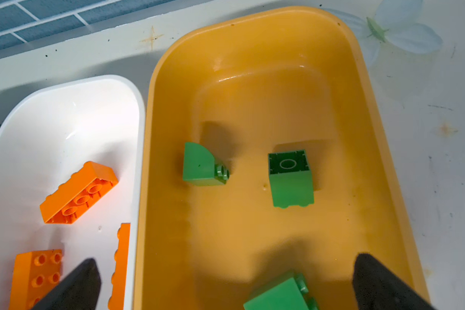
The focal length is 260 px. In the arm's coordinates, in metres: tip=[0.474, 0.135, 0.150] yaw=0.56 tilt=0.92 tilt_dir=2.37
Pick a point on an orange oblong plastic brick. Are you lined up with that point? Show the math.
Orange oblong plastic brick: pixel (65, 205)
Where the gripper would land if lowered straight down: (268, 254)
Gap right in the image ≈ -0.179 m
Gap up in the image ≈ 0.038 m
Image right, in the arm's axes = (cos(yaw), sin(yaw)) = (cos(0.56), sin(0.56)) = (0.847, 0.531)
Image up, in the arm's axes = (-sin(yaw), cos(yaw)) = (-0.531, 0.847)
Move = gap right × image right + gap up × image up = -0.179 × (0.847, 0.531) + 0.038 × (-0.531, 0.847) = (-0.172, -0.063) m
Goal = tip + move = (0.474, 0.135) + (-0.172, -0.063) = (0.302, 0.072) m
Distance to move = √((-0.172)² + (-0.063)²) = 0.183 m
Lined up (within 0.02 m)? 0.183 ≥ 0.02, so no
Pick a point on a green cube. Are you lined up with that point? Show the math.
Green cube: pixel (290, 173)
Where the gripper would land if lowered straight down: (268, 254)
Gap right in the image ≈ 0.024 m
Gap up in the image ≈ 0.052 m
Image right, in the arm's axes = (cos(yaw), sin(yaw)) = (cos(0.56), sin(0.56)) = (0.847, 0.531)
Image up, in the arm's axes = (-sin(yaw), cos(yaw)) = (-0.531, 0.847)
Move = gap right × image right + gap up × image up = 0.024 × (0.847, 0.531) + 0.052 × (-0.531, 0.847) = (-0.007, 0.057) m
Goal = tip + move = (0.474, 0.135) + (-0.007, 0.057) = (0.467, 0.192) m
Distance to move = √((-0.007)² + 0.057²) = 0.057 m
Lined up (within 0.02 m)? 0.057 ≥ 0.02, so no
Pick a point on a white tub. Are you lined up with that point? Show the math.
White tub: pixel (75, 123)
Where the gripper would land if lowered straight down: (268, 254)
Gap right in the image ≈ -0.200 m
Gap up in the image ≈ 0.122 m
Image right, in the arm's axes = (cos(yaw), sin(yaw)) = (cos(0.56), sin(0.56)) = (0.847, 0.531)
Image up, in the arm's axes = (-sin(yaw), cos(yaw)) = (-0.531, 0.847)
Move = gap right × image right + gap up × image up = -0.200 × (0.847, 0.531) + 0.122 × (-0.531, 0.847) = (-0.234, -0.003) m
Goal = tip + move = (0.474, 0.135) + (-0.234, -0.003) = (0.240, 0.132) m
Distance to move = √((-0.234)² + (-0.003)²) = 0.234 m
Lined up (within 0.02 m)? 0.234 ≥ 0.02, so no
